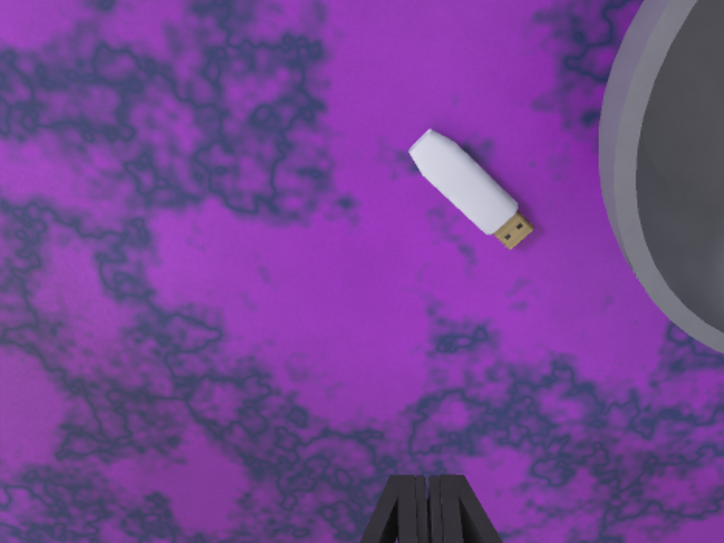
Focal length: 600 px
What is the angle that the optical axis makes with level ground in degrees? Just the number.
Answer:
63
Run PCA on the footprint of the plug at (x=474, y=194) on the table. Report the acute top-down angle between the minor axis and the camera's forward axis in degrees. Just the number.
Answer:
42
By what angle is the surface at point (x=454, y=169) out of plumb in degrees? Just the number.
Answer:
89
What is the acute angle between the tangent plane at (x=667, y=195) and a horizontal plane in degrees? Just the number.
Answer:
50
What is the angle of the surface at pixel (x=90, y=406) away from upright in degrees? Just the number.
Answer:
90
